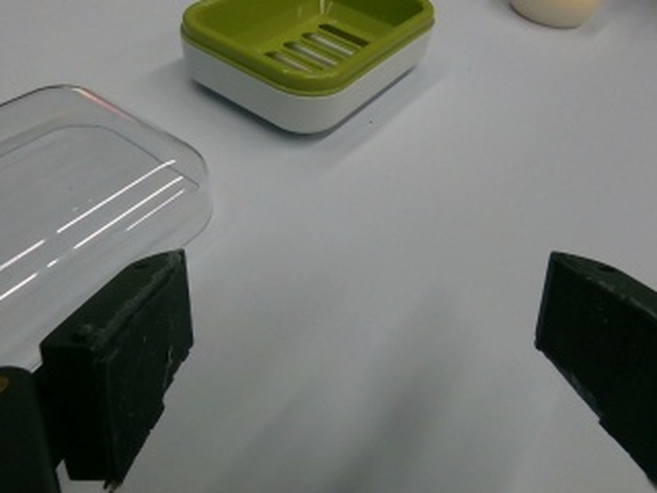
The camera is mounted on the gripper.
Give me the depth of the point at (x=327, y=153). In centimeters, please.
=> 22.5 centimeters
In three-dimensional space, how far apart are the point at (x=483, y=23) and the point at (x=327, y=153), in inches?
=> 8.1 inches
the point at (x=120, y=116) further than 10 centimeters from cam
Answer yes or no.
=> yes
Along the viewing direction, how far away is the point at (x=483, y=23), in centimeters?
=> 33.8 centimeters
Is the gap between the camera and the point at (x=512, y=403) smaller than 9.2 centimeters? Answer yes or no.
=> no
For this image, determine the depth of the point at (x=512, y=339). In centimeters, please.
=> 17.1 centimeters
